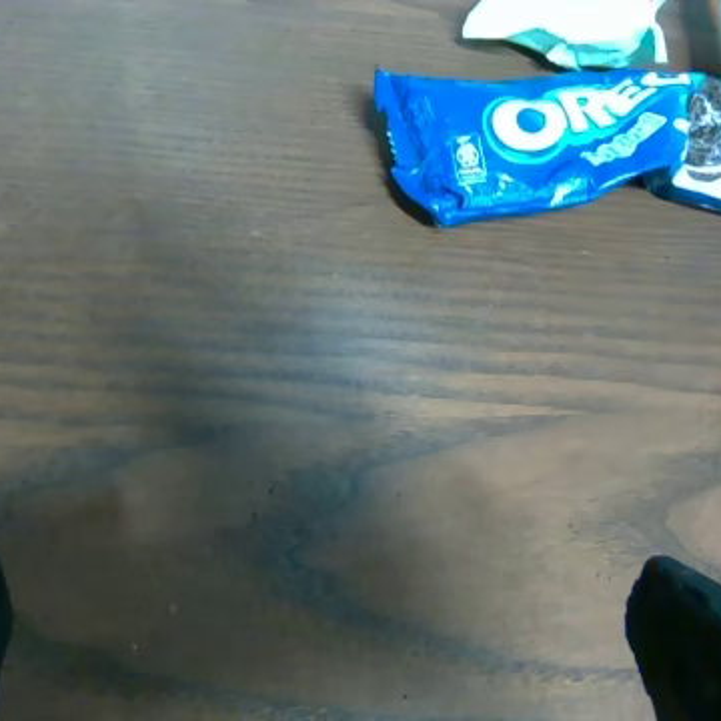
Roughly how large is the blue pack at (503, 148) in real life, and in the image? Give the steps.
Physical size ~ 10.5 cm
Edge pixels: (391, 148), (683, 148)
Size in pixels = 683 - 391 = 292 px
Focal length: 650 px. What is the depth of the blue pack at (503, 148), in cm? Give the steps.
Distance from the camera = focal length * physical size / size in pixels = 650 * 10.5 / 292 = 23.4 cm
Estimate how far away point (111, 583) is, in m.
0.162
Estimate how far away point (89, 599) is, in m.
0.160
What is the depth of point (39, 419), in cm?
17.6
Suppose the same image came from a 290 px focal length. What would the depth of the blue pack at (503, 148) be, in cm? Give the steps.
Distance from the camera = focal length * physical size / size in pixels = 290 * 10.5 / 292 = 10.4 cm
